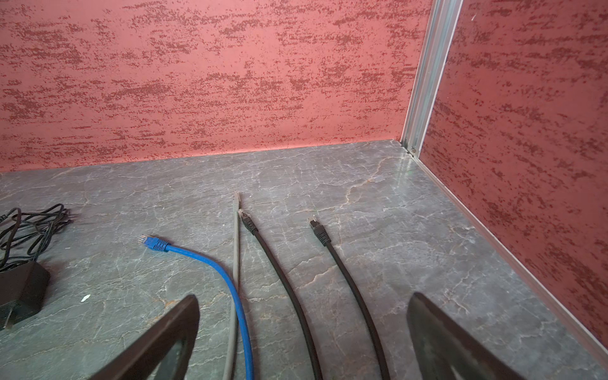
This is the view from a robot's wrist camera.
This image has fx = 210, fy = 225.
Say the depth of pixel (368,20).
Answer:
368mm.
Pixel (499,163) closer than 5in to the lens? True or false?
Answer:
False.
